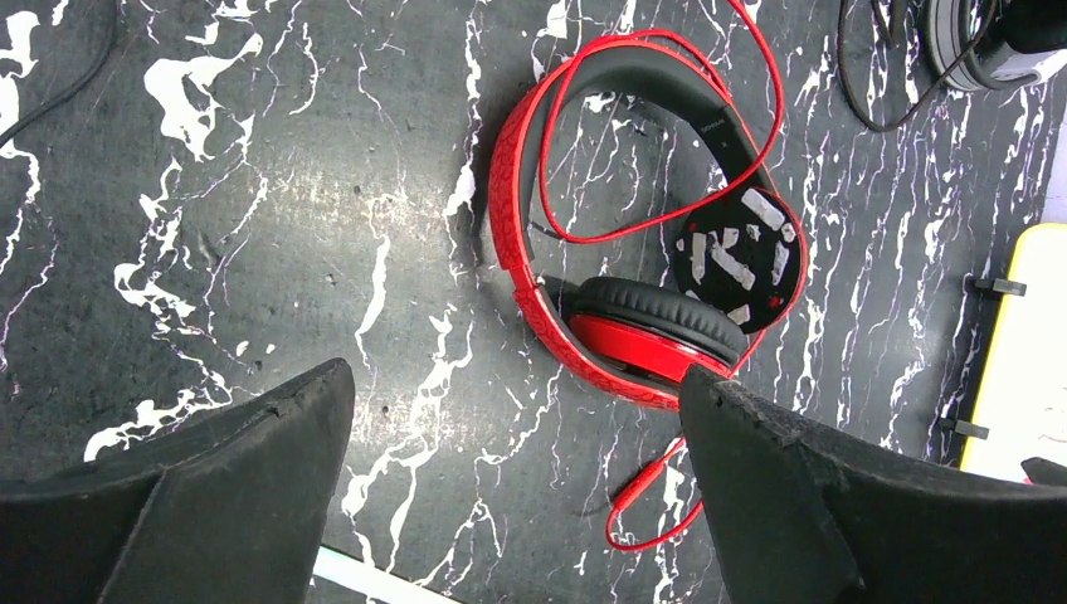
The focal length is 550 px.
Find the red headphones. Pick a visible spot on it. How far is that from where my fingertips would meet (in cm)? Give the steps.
Where the fingertips would meet: at (515, 372), depth ≈ 14.9 cm
Red headphones: at (634, 326), depth ≈ 25.9 cm
Forward = object depth − fingertip depth = 25.9 − 14.9 = 11.0 cm
Right of the fingertips ≈ 5.5 cm
Down from the fingertips ≈ -0.9 cm
Straight-line distance = √(forward² + right² + down²) = √(11.0² + 5.5² + (-0.9)²) = 12.3 cm
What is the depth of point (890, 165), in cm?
46.7
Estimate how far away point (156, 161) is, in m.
0.22
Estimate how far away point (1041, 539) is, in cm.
4.8
